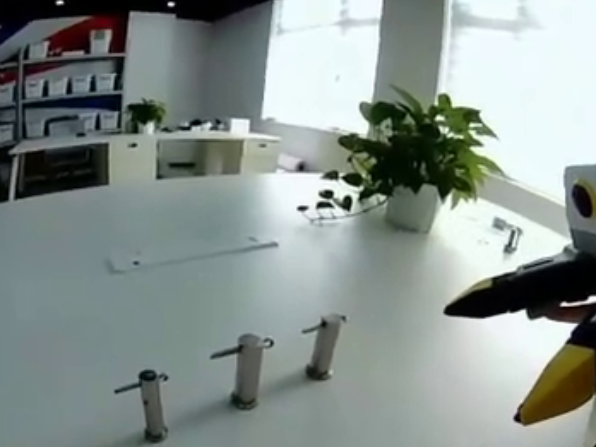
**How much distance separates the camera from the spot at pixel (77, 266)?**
approx. 0.47 metres

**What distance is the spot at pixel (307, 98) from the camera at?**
approx. 3.89 metres

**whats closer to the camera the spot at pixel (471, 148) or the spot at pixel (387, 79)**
the spot at pixel (471, 148)

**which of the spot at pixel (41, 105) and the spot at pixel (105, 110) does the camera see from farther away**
the spot at pixel (105, 110)

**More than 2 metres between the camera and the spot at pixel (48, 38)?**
yes

